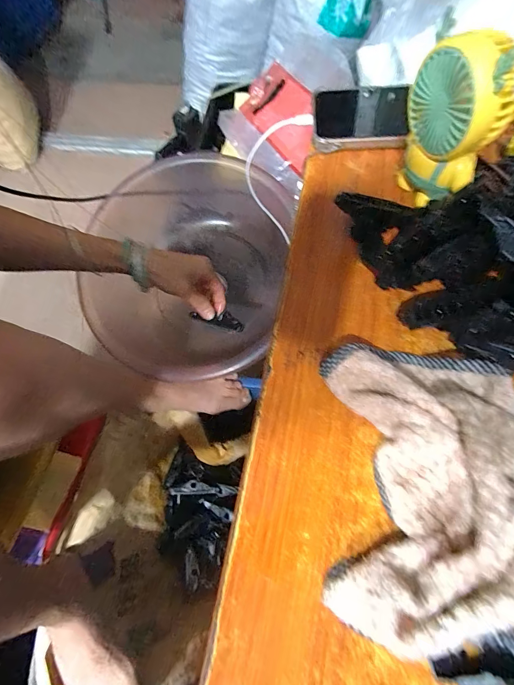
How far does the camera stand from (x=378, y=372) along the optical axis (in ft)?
0.65

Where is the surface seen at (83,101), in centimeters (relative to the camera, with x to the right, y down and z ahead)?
(-71.3, -99.5, 141.9)

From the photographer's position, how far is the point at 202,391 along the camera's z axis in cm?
50.5

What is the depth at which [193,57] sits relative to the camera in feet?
3.35

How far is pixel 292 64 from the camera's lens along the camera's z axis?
2.560 ft

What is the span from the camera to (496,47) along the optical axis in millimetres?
188

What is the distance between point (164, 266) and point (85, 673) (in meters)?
0.47

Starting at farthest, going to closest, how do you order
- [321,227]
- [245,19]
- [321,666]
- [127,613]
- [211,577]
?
[245,19] > [211,577] > [127,613] > [321,227] > [321,666]

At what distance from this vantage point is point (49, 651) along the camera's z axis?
1.292 feet

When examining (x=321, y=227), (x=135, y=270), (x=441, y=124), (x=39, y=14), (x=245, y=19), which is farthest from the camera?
(x=39, y=14)

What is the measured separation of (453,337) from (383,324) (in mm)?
48

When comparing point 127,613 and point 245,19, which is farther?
point 245,19

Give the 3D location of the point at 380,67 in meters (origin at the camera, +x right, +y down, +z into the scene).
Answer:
(0.153, -0.337, 0.406)

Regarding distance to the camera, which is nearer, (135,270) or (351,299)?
(351,299)

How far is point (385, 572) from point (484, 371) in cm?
12.7

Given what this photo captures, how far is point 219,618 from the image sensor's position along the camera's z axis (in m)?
0.17

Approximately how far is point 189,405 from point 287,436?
315 millimetres

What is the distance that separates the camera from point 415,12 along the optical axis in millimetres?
497

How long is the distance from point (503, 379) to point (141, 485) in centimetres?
52.3

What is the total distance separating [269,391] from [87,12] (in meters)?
2.62

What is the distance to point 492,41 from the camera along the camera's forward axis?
18.9 cm

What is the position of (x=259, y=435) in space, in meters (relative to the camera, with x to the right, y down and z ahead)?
(0.002, 0.060, 0.212)

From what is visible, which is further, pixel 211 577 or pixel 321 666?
pixel 211 577
